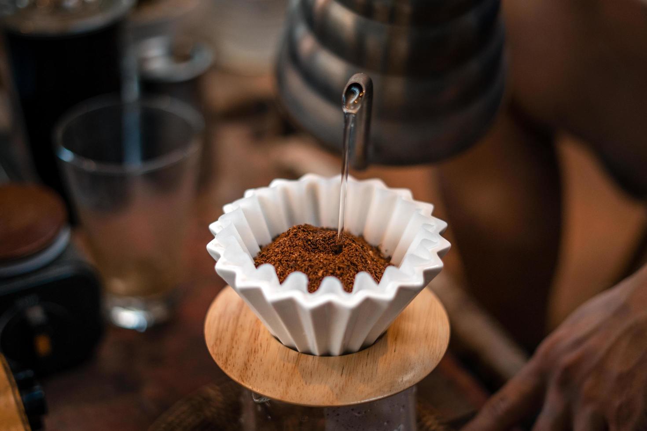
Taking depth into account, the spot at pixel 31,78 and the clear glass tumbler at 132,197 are 0.12 m apart.
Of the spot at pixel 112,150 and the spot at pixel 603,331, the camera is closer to the spot at pixel 603,331.
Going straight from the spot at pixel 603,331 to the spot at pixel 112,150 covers 0.33 m.
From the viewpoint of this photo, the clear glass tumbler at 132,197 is 0.52 m away.
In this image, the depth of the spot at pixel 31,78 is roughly 0.57 m.
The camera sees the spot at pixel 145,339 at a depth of 0.54 m.
